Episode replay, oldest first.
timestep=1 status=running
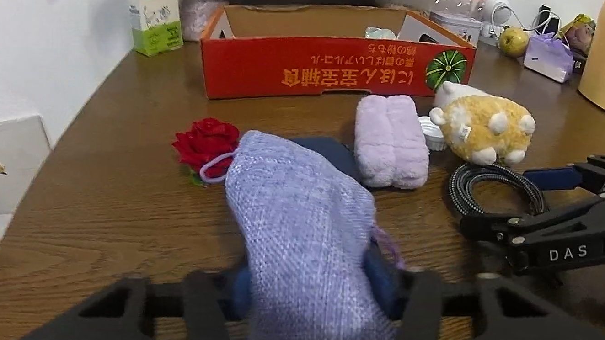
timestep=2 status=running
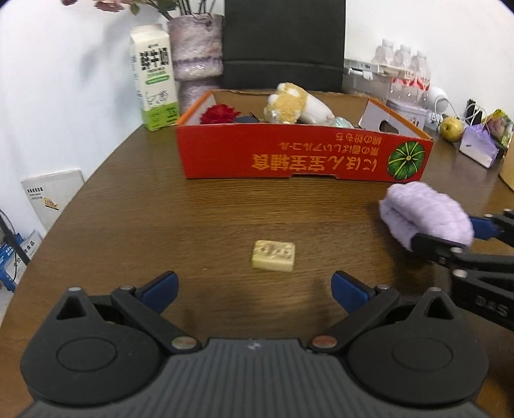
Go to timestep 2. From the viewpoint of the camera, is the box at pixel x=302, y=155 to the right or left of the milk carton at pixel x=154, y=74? Right.
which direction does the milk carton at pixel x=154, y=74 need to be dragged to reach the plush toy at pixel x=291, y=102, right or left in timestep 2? Right.
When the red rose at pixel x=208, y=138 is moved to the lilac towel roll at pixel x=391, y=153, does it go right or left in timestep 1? Right.
